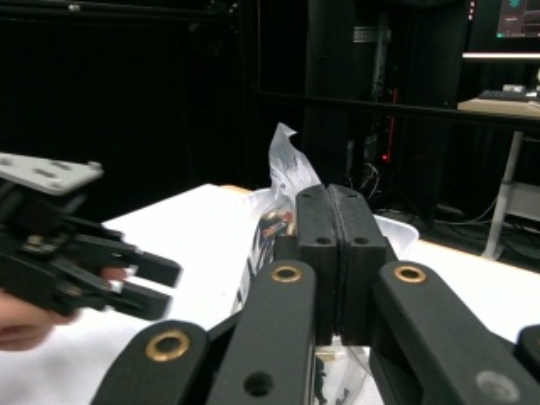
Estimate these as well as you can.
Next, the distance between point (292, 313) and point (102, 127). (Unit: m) approx. 1.344 m
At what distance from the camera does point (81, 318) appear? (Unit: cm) approx. 42.9 cm
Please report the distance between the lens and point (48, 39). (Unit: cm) approx. 108.4 cm
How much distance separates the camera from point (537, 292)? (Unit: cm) approx. 41.5 cm
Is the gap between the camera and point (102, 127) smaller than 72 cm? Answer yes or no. no
